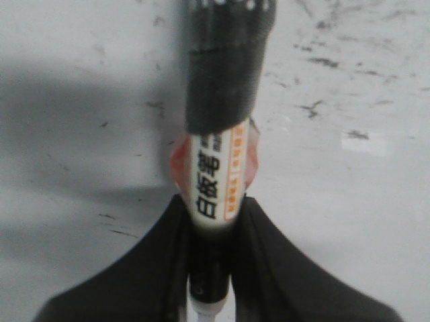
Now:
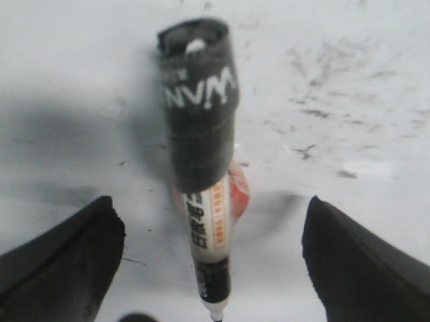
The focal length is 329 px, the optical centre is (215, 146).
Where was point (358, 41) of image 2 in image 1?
out of view
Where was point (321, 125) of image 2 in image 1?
[329, 76]
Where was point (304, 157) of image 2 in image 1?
[309, 116]
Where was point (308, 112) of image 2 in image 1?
[315, 61]
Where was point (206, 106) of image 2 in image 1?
moved
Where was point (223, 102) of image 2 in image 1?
moved
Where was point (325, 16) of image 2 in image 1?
out of view
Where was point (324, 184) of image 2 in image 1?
[331, 147]
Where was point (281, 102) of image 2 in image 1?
[285, 49]
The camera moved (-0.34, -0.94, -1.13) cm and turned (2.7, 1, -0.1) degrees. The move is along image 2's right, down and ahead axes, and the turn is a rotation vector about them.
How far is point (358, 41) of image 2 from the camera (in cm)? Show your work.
Same point in image 1: out of view, so can't triangulate
Depth by eye ≈ 9.8 cm
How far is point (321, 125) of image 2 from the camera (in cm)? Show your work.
Same point in image 1: (329, 76)
Lens distortion: small
With the camera's turn undone = (329, 76) rotated by (-2.7, -1, 0.1) degrees = (322, 93)
Parallax in y = 93 - 125 = -32 px
Pixels from centre = 93 - 146 = -53 px
Depth = (focal length × move down - pixels from centre × move ahead) / parallax = (329 × (-0.94) - (-53) × (-1.13)) / (-32) = (-309.26 - 59.89) / (-32) = -369.15 / (-32) = 11.5 cm
